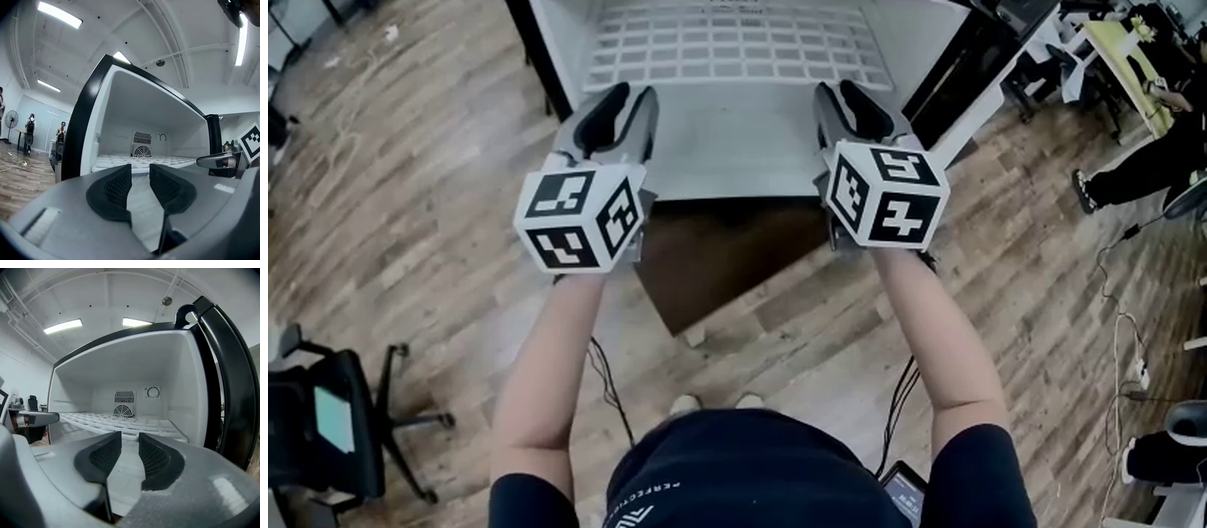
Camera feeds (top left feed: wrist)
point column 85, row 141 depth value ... 74 millimeters.
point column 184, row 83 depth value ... 1956 millimeters.
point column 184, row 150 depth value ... 292 millimeters.
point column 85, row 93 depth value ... 81 millimeters.
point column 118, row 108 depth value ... 218 millimeters.
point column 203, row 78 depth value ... 1483 millimeters.
